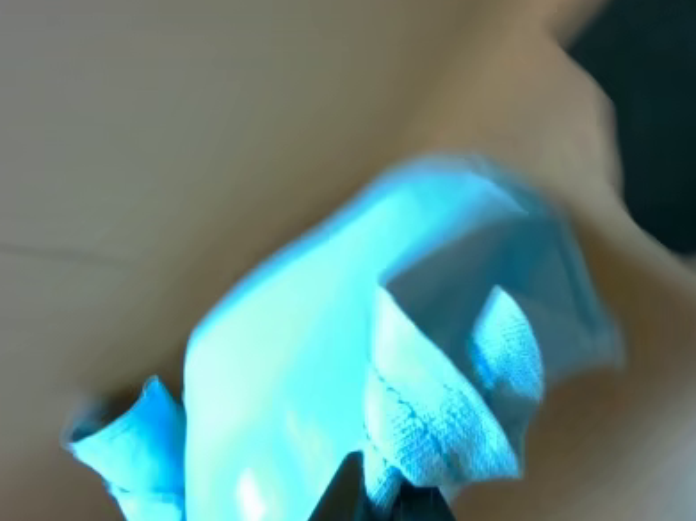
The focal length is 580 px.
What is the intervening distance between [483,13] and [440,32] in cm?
4.9

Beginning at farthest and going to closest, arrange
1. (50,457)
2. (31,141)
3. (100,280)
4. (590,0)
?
(50,457)
(100,280)
(590,0)
(31,141)

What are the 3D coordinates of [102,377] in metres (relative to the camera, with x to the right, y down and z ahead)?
(-0.260, 0.125, 0.625)

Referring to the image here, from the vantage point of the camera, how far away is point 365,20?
19.82 inches

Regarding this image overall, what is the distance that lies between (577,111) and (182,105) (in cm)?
32.7

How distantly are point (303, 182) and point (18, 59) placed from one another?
0.912ft

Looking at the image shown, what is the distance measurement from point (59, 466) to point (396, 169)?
521 mm

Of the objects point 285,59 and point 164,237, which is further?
point 164,237

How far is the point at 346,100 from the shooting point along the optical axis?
556 mm

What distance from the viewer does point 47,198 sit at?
454mm

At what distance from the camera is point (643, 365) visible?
431 millimetres

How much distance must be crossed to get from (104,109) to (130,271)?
6.68 inches

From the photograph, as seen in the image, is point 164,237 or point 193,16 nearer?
point 193,16

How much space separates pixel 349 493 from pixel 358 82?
512 millimetres

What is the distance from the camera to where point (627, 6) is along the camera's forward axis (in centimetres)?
45.5

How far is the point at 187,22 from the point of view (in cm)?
42.1

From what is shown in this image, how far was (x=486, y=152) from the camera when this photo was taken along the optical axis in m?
0.54

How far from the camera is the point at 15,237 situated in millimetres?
460

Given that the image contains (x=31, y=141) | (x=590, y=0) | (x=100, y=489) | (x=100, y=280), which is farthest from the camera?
(x=100, y=489)

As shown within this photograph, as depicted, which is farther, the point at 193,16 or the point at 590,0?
the point at 590,0

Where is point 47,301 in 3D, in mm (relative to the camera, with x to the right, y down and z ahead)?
(-262, 36, 519)

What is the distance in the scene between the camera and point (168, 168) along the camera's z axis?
1.628ft

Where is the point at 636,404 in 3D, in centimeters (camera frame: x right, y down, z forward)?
(22.4, 11.2, 43.2)
